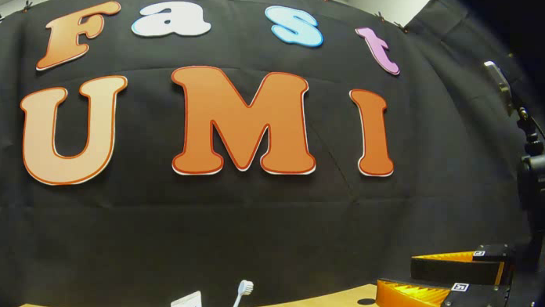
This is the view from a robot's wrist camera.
[request] is the camera less than 1.6 metres away from the spot at pixel 190,46
True or false?
[reply] true
[request] In the actual world, the spot at pixel 273,169 is how far from the spot at pixel 294,113? [m]
[reply] about 0.191 metres
[request] Tell me the distance from the camera to the spot at pixel 294,113. [m]
[reply] about 0.694 metres
[request] How far is the spot at pixel 21,95 to the spot at pixel 255,198? [m]
[reply] about 0.767 metres
[request] What's the distance to the spot at pixel 273,169 from the camera position? [m]
[reply] about 0.632 metres
[request] Length of the straight line joining the spot at pixel 266,112 and the spot at pixel 190,46? [m]
[reply] about 0.312 metres
